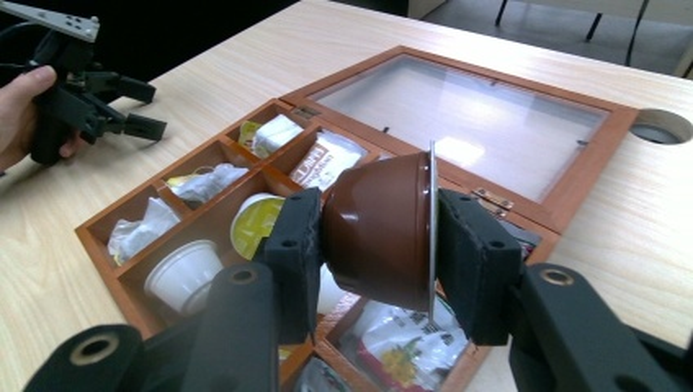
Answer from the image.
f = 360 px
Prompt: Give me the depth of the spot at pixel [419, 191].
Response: 8.8 centimetres

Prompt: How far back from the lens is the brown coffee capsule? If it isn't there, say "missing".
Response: 8.7 centimetres

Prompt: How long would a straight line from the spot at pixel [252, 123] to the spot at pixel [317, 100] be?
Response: 6.8 centimetres

